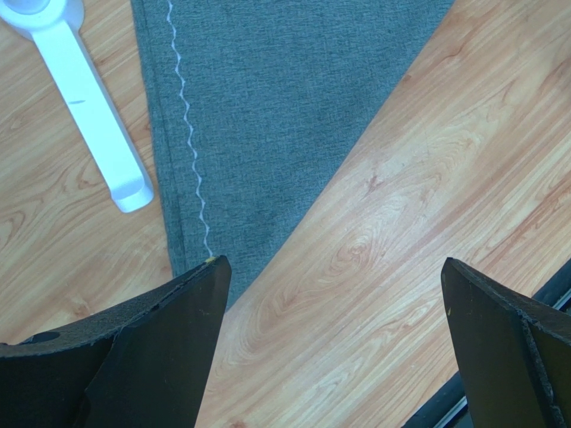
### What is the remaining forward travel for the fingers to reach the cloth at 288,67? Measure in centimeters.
I'd say 25.6 centimeters.

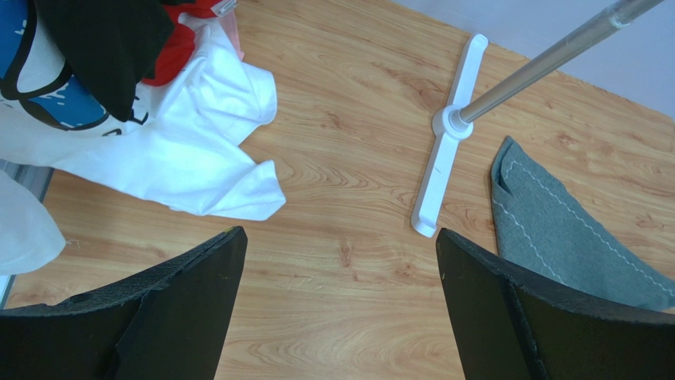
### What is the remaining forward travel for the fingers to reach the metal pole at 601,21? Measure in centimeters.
I'd say 23.6 centimeters.

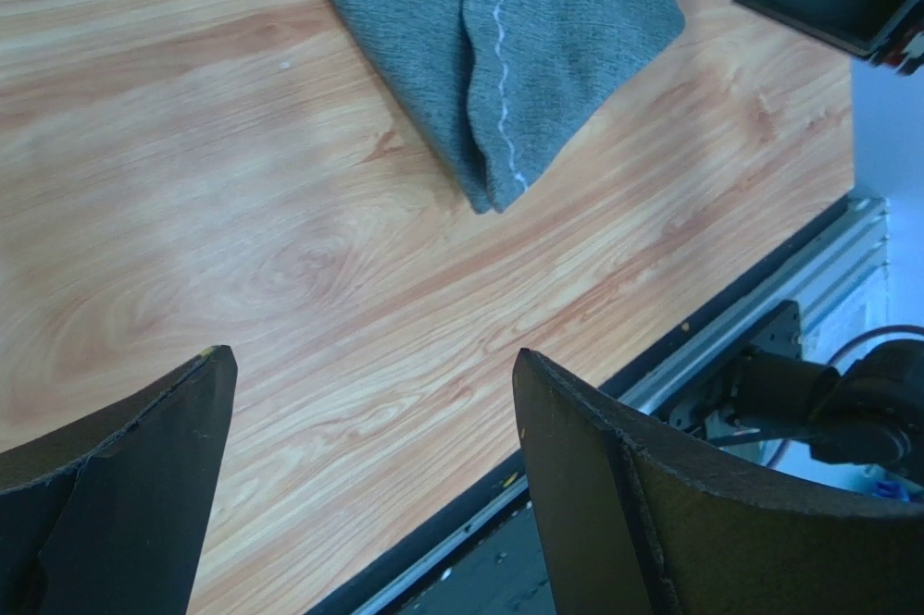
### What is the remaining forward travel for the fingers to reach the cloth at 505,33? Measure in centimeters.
I'd say 21.3 centimeters.

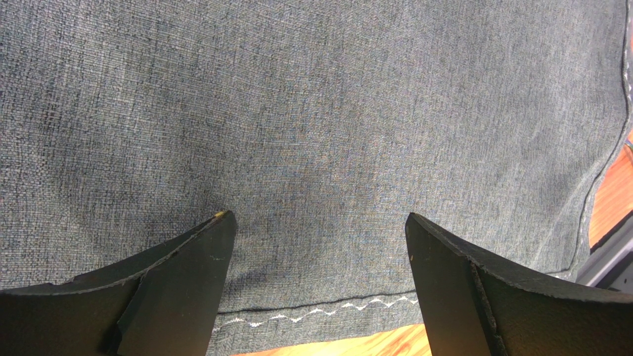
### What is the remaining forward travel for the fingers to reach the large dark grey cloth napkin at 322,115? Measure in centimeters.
I'd say 5.5 centimeters.

